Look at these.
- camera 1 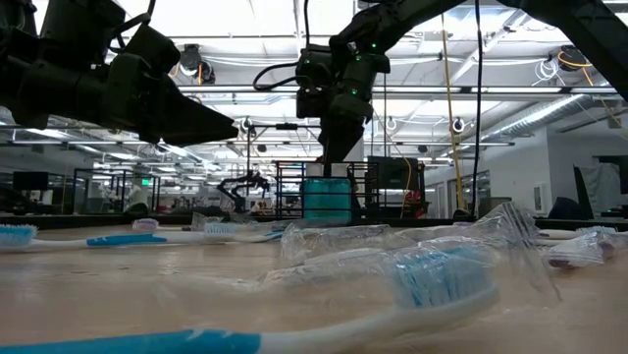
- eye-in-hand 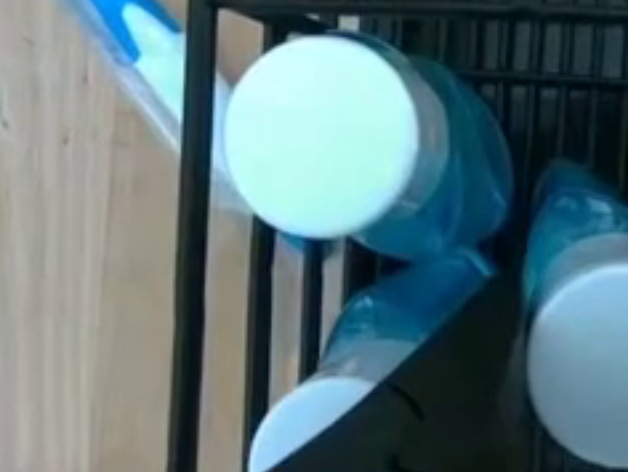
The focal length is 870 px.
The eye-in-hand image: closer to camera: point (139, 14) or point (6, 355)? point (139, 14)
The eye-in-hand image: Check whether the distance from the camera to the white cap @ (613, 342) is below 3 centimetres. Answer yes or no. no
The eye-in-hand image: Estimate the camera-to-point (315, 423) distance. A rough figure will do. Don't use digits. ten centimetres
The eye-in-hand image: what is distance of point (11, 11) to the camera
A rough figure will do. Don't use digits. twenty-two centimetres
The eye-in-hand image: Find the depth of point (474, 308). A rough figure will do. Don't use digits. nine centimetres
